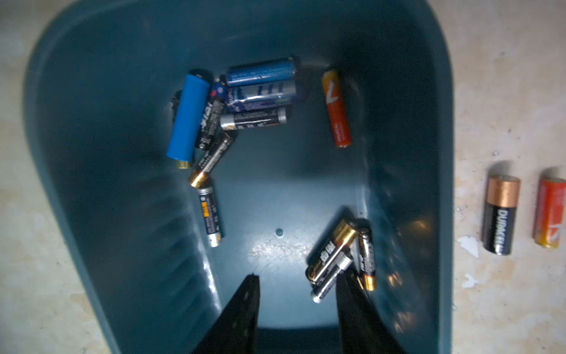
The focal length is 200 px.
Say the depth of point <510, 51>. (in millimeters) Use a full sentence.
The distance from the camera to point <510, 51> is 116 millimeters.
Work out how far point <144, 120> is from the camera's viewpoint. (in millimeters) Use a full sentence.
The z-distance from the camera to point <144, 120> is 123 millimeters.
What's the depth of point <376, 200> in this frame (millimeters)? Use a full sentence.
The estimated depth of point <376, 200> from the camera is 137 millimeters.
how about point <211, 221>, is it farther than 200 millimeters from the camera
Nope
What's the camera depth reading for point <207, 188> (millimeters)? Use a full sentence.
The z-distance from the camera to point <207, 188> is 141 millimeters.
Quick one: depth of point <277, 131> (millimeters)? Use a full sentence.
Measured from the camera, point <277, 131> is 134 millimeters away.
What distance separates point <223, 204> from point <510, 51> (millimeters)? Use a full sentence.
Measured in 3D, the distance from point <223, 204> to point <510, 51> is 202 millimeters.
How far is point <211, 221> located from point <277, 131> (millimeters)? Use a full sentence.
Between point <211, 221> and point <277, 131>, the distance is 78 millimeters.
